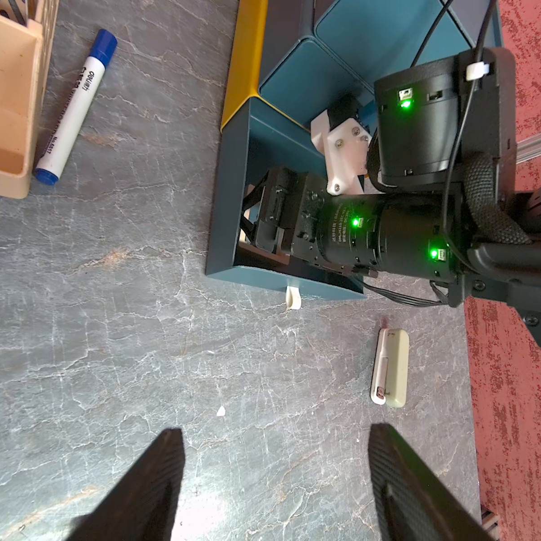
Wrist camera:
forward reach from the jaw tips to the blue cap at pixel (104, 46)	26.2 cm
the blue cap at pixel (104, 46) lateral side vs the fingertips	left
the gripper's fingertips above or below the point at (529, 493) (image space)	above
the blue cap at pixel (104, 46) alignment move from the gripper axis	left 15.3 cm, up 13.1 cm
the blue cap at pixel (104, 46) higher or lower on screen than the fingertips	higher
